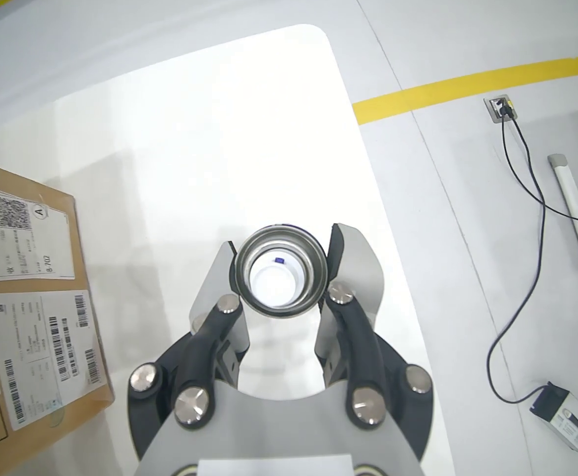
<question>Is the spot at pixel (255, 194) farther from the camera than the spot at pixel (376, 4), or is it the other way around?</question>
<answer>The spot at pixel (376, 4)</answer>
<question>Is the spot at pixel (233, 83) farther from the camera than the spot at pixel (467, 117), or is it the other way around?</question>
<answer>The spot at pixel (467, 117)</answer>
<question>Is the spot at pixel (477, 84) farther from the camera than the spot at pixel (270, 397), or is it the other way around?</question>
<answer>The spot at pixel (477, 84)</answer>
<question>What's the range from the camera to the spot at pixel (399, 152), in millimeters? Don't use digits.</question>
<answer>Nine hundred millimetres</answer>
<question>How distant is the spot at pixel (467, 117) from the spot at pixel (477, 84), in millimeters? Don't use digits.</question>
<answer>One hundred eighty-seven millimetres</answer>
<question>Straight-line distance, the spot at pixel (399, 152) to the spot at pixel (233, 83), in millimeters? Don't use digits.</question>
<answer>Eight hundred twelve millimetres</answer>
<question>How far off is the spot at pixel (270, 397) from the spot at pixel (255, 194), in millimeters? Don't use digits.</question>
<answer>Two hundred six millimetres</answer>
